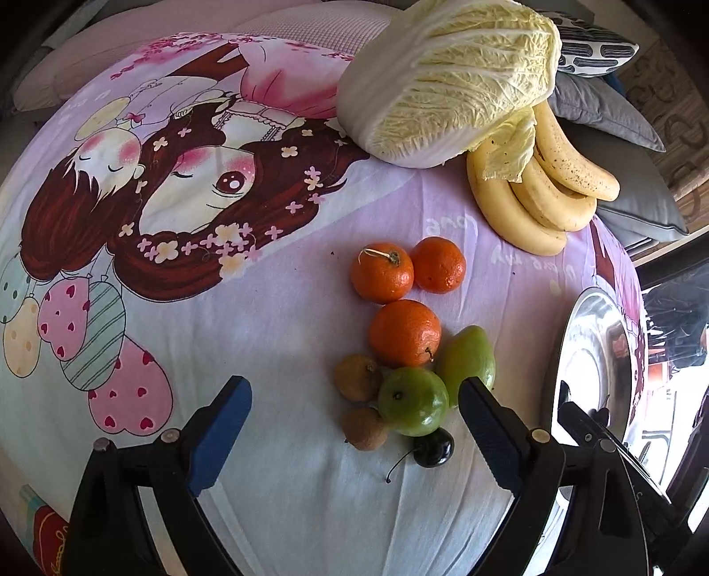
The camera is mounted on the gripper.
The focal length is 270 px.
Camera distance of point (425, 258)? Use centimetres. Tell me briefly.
About 16 cm from the camera.

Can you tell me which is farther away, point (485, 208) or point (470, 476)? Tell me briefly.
Point (485, 208) is the farther one.

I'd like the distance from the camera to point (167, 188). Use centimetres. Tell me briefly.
About 14 cm.

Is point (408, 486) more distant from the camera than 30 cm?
Nope

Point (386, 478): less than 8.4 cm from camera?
Nope

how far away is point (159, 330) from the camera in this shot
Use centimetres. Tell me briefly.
Looks like 13 cm.

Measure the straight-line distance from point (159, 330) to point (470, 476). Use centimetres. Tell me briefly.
Roughly 22 cm.

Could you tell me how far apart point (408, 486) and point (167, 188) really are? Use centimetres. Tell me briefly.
My estimate is 26 cm.

